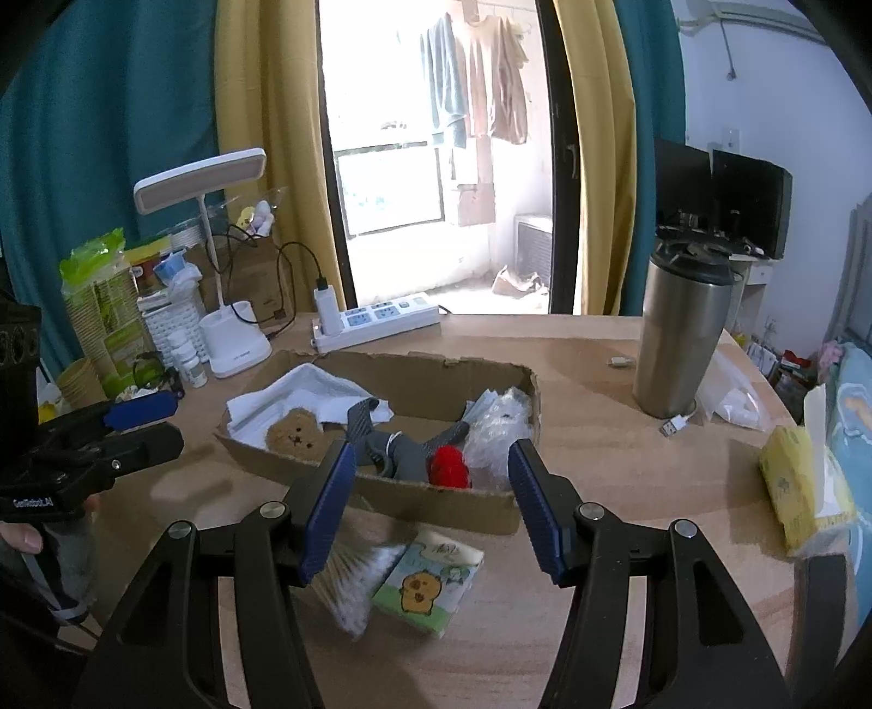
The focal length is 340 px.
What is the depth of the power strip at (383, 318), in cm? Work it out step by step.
Real size ≈ 18.8 cm
Edges: (312, 338), (436, 305)
Apparent size = √((436 - 312)² + (338 - 305)²) = 128 px
Distance = focal length × real size / apparent size = 340 × 18.8 / 128 = 49.9 cm
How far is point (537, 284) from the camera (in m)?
2.350
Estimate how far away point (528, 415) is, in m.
0.230
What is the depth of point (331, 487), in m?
0.091
